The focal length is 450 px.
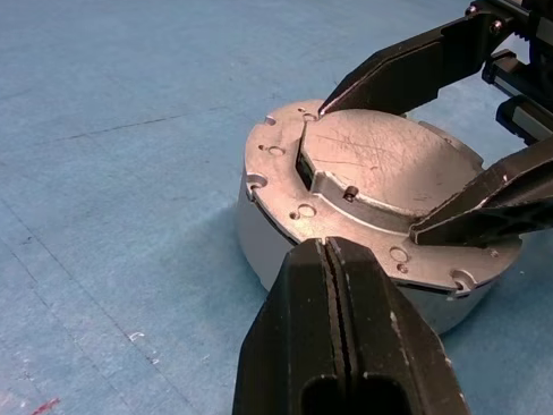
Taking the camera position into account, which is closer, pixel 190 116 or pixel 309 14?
pixel 190 116

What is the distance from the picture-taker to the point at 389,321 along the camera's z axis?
6.8 cm

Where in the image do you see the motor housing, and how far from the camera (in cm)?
[260,236], 12.5 cm

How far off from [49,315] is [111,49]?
170mm

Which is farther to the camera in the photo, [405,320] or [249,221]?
[249,221]

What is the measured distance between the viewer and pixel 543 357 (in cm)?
14.9

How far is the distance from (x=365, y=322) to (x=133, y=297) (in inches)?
3.55

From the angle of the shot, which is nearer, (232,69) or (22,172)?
(22,172)

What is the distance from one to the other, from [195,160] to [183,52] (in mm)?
101

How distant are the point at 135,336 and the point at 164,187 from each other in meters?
0.064

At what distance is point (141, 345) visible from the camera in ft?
0.415

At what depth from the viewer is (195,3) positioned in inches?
12.61

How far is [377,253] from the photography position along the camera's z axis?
0.367 feet

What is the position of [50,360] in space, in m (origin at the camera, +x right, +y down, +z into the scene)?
(-0.059, 0.040, 0.119)

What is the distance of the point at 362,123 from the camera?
146mm

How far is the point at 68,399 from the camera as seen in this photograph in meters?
0.113

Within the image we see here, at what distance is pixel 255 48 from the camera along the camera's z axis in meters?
0.283

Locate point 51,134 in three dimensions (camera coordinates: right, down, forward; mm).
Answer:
(-93, -30, 184)
